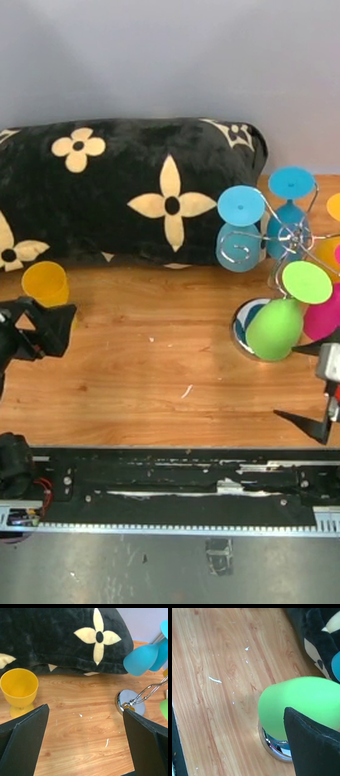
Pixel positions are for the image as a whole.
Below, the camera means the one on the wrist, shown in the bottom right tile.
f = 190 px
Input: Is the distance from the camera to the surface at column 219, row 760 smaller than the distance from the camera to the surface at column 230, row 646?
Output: yep
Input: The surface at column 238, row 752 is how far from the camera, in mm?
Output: ~417 mm
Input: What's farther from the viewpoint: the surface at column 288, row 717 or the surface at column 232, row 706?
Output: the surface at column 232, row 706
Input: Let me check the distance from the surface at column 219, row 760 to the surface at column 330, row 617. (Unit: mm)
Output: ~413 mm
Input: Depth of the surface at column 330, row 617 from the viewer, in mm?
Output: ~457 mm
